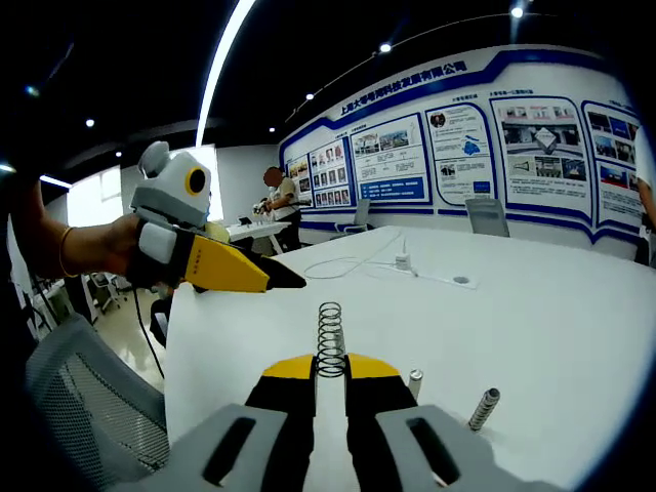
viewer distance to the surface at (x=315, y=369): 0.09 meters
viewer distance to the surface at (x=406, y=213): 2.45 meters
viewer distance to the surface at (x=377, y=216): 2.83 meters
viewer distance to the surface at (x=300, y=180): 4.11 meters
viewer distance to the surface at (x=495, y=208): 1.21 meters
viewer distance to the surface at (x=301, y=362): 0.09 meters
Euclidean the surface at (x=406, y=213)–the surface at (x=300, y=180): 2.45 meters
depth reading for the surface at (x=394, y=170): 2.40 meters
